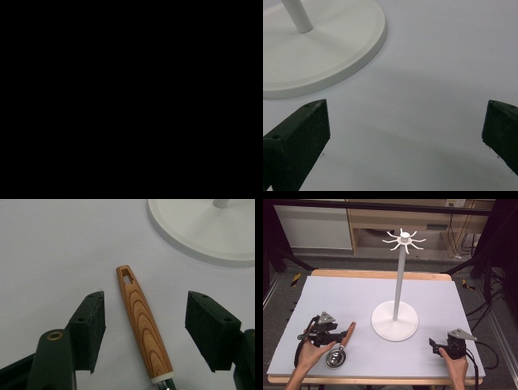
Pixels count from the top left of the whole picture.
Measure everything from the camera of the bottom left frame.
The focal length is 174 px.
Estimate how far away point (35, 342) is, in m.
0.16
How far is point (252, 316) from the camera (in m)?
0.18
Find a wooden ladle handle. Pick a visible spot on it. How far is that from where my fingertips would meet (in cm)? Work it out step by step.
Where the fingertips would meet: at (142, 305), depth ≈ 11.4 cm
Wooden ladle handle: at (143, 321), depth ≈ 15.4 cm
Ahead = object depth − fingertip depth = 15.4 − 11.4 = 4.0 cm
Right of the fingertips ≈ 0.5 cm
Down from the fingertips ≈ 1.7 cm
Distance = √(ahead² + right² + down²) = √(4.0² + 0.5² + 1.7²) = 4.4 cm
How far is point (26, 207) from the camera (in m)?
0.25
